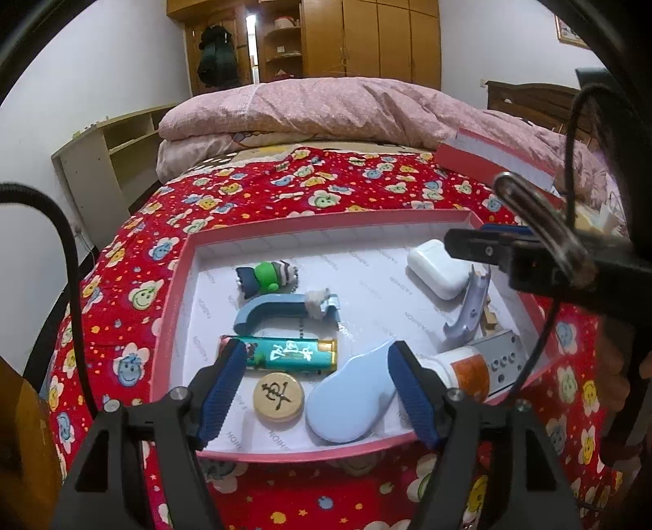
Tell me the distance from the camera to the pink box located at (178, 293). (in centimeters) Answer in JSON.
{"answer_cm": 17.1}
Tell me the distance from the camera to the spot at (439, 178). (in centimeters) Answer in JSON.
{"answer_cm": 38.7}
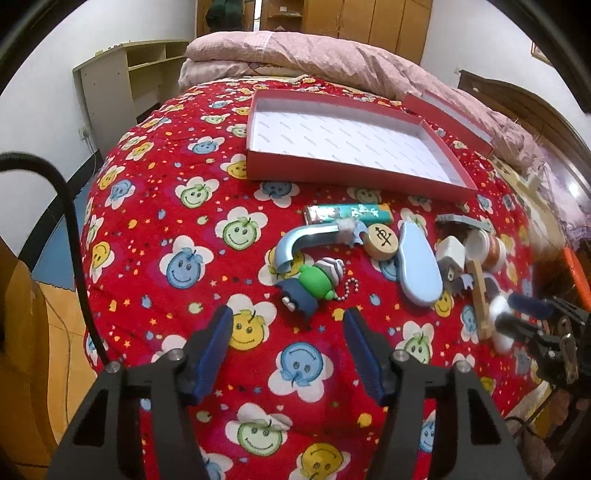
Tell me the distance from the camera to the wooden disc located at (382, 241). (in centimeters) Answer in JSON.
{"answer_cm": 17.0}
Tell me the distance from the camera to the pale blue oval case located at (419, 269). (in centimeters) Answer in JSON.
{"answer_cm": 15.8}
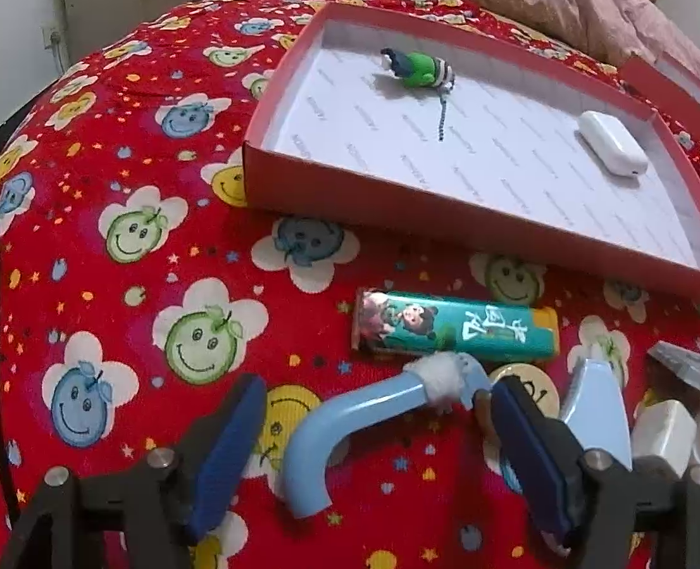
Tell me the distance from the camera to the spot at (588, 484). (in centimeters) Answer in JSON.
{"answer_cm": 6.3}
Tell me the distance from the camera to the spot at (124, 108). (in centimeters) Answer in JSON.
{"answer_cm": 17.7}
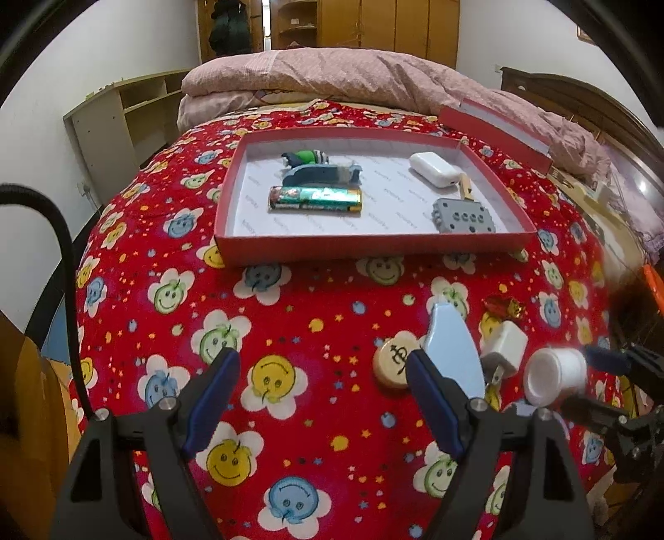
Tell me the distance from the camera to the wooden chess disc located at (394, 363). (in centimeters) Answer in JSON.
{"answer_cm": 13.5}
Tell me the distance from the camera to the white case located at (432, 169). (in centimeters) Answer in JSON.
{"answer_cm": 23.4}
